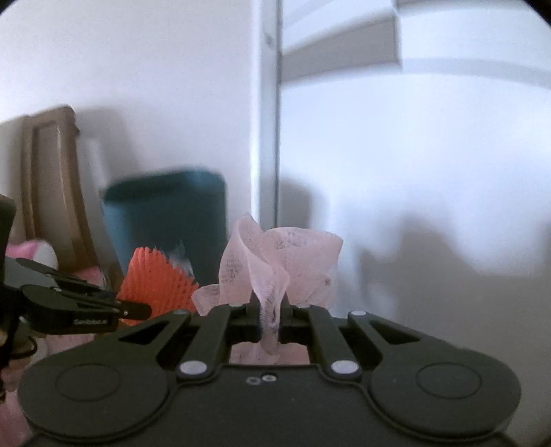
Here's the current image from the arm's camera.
From the lens, the surface at (x=257, y=158) is about 0.80 metres away.
Of the surface at (x=402, y=190) and the surface at (x=244, y=127), the more distant from the viewpoint is the surface at (x=244, y=127).
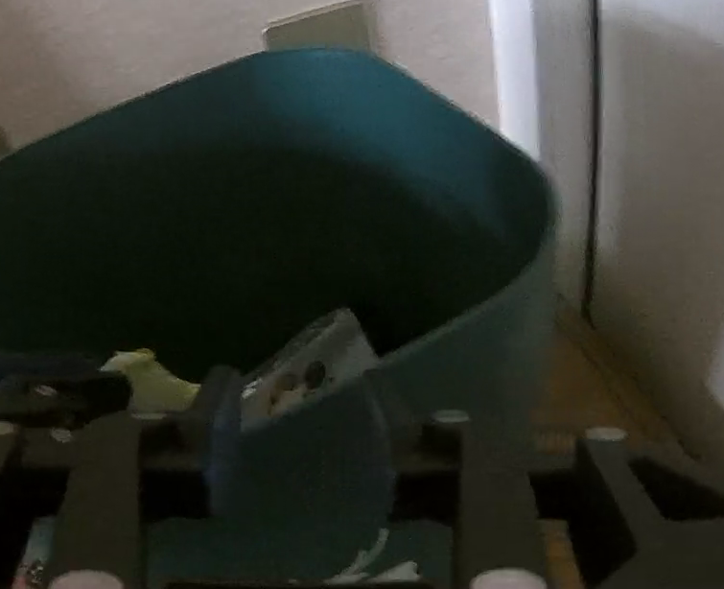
From the lens, the surface at (x=315, y=295) is about 0.44 metres away.
Of the surface at (x=124, y=11) and the surface at (x=618, y=210), the more distant from the viewpoint is the surface at (x=618, y=210).
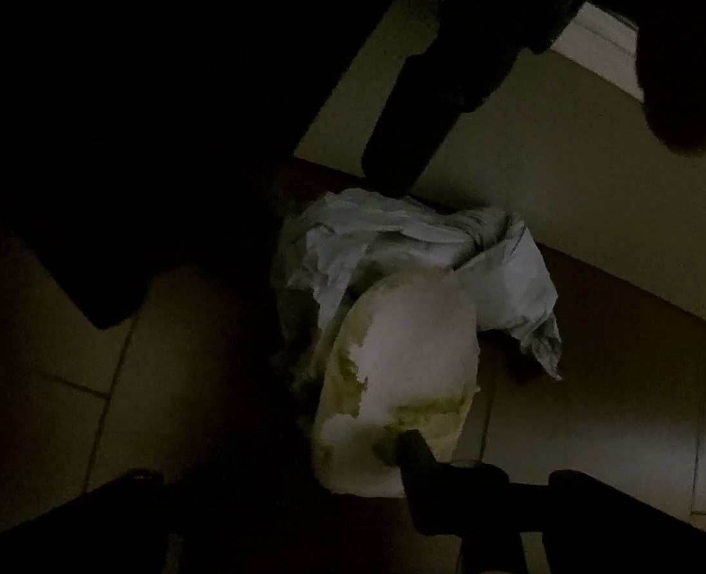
From the lens, the surface at (x=139, y=438) is about 0.17 metres away.
Of the surface at (x=551, y=87) and the surface at (x=475, y=121), the more distant from the viewpoint is the surface at (x=475, y=121).
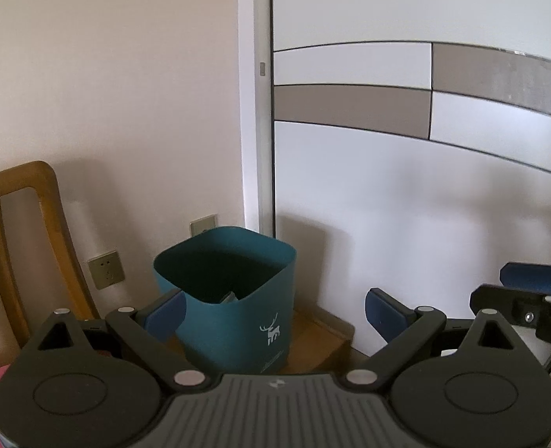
From the lens, the surface at (x=73, y=32) is about 0.40 metres away.
Of the surface at (x=72, y=112) and the surface at (x=291, y=150), the more distant from the viewpoint is the surface at (x=291, y=150).
